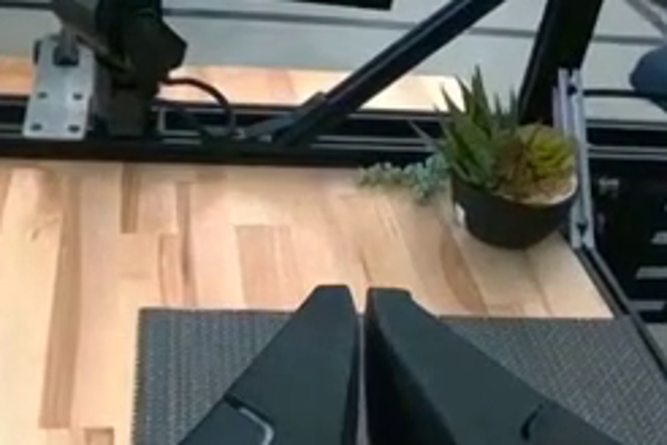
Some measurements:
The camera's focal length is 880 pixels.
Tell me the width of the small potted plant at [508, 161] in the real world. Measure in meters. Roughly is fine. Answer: 0.12 m
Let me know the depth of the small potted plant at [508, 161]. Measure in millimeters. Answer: 673 mm
